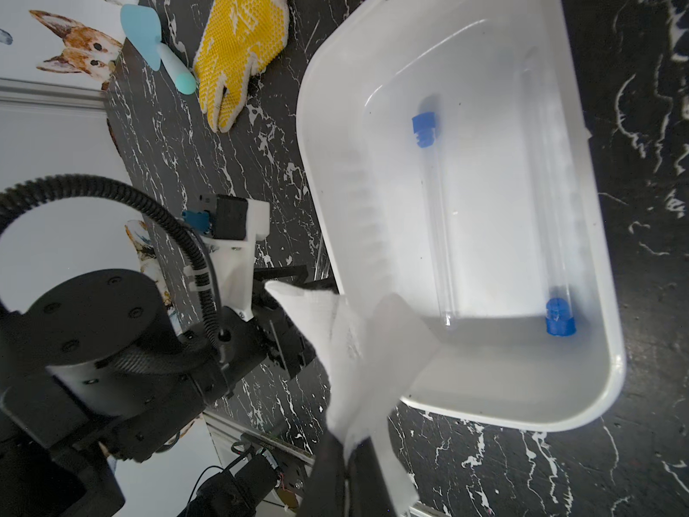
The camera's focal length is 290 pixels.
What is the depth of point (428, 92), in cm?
21.3
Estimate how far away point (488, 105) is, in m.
0.191
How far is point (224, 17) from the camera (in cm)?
32.0
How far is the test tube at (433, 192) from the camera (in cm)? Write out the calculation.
Physical size ≈ 16.6 cm
Edges: (423, 113), (452, 329)
Size in pixels = sqrt((452 - 423)^2 + (329 - 113)^2) = 218 px
Depth = focal length * physical size / size in pixels = 290 * 16.6 / 218 = 22.1 cm
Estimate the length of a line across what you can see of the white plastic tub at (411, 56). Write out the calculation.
Physical size ≈ 16.4 cm
Edges: (325, 239), (596, 192)
Size in pixels = sqrt((596 - 325)^2 + (239 - 192)^2) = 275 px
